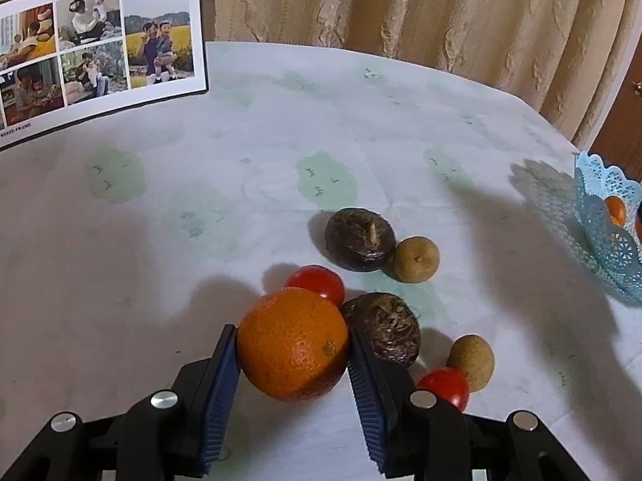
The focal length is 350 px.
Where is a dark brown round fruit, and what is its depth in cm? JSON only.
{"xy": [383, 316], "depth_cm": 14.8}
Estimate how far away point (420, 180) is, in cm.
26.8
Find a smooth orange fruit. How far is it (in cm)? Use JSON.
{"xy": [292, 336], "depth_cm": 10.1}
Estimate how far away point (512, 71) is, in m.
0.687
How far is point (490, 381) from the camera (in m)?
0.153
